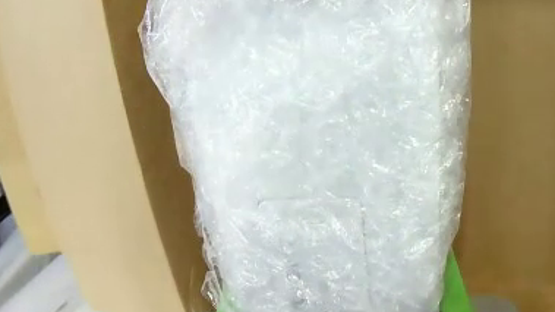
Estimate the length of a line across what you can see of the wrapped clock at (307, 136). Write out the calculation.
Real span ≈ 5.5 cm
Edges: (174, 136), (466, 136)
Span in pixels = 466 − 174 = 292 px
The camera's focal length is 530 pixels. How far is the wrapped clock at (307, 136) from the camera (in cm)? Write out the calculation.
Distance from the camera = focal length × real span ÷ span in pixels = 530 × 5.5 ÷ 292 = 10.0 cm
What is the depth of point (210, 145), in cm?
9.5
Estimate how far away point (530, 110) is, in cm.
22.5
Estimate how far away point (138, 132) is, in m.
0.187
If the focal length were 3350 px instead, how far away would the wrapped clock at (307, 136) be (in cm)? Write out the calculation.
Distance from the camera = focal length × real span ÷ span in pixels = 3350 × 5.5 ÷ 292 = 63.1 cm
